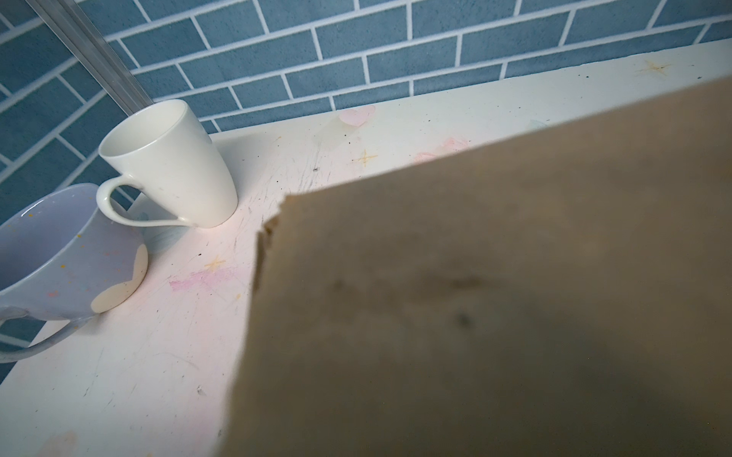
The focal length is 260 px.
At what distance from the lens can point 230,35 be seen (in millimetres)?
355

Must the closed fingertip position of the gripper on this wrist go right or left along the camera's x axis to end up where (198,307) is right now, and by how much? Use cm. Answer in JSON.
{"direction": "left", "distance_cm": 14.5}

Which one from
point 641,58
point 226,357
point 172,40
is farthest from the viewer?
point 172,40

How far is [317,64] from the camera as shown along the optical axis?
1.228 ft

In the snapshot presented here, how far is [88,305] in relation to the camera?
0.224 metres

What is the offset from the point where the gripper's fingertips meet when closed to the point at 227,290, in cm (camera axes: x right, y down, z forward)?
(-12.0, -1.5, 14.6)

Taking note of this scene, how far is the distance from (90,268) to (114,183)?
0.069m

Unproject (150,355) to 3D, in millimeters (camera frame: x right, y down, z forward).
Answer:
(-176, 84, 220)

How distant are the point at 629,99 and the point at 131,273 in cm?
52.8

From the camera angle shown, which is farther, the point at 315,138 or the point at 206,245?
the point at 315,138

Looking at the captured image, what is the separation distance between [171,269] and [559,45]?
533 millimetres

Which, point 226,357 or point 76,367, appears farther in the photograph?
point 76,367

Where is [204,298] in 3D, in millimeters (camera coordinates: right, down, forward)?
(-142, 43, 241)

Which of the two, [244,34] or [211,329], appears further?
[244,34]

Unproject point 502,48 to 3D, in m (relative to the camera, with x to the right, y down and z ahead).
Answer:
(0.194, -0.249, 0.340)

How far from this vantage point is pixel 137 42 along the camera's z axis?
371 millimetres

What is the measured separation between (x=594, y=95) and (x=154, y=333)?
0.502 metres

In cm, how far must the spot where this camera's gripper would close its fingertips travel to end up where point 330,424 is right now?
5.9

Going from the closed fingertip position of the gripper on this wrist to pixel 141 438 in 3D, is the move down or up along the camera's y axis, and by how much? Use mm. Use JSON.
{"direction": "down", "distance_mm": 76}

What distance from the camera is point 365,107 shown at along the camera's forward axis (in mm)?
370

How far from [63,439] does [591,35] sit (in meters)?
0.660

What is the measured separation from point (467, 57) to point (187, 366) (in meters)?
0.464

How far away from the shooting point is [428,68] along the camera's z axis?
36.5 centimetres

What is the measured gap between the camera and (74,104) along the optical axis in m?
0.357

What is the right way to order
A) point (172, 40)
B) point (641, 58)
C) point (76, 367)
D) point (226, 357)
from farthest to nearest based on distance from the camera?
1. point (172, 40)
2. point (641, 58)
3. point (76, 367)
4. point (226, 357)

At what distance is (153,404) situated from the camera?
19.6 cm

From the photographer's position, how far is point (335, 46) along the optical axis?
0.356 m
